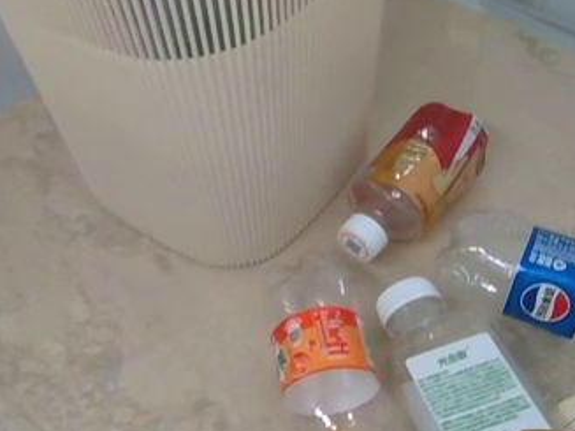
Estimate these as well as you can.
(1) From this vantage point, how far off is the blue-label bottle? In inches, please. Tell me briefly. Write "null" for anything that's not in the picture.
Solution: Approximately 16.7 inches.
(2) Along the viewing direction, how far away is point (285, 322)? In inches, please. Tell me briefly.
Solution: Approximately 16.4 inches.
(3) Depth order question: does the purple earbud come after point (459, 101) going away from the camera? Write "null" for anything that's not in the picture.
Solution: null
(4) In this picture, how far from the camera is the white-label bottle? In inches, please. Tell me briefly. Write "null" for anything that's not in the picture.
Solution: Approximately 15.6 inches.
(5) At which pixel can you see an orange-label bottle, and how far away, in inches? Write "null" for anything that's not in the picture.
Solution: (326, 366), 15.4 inches
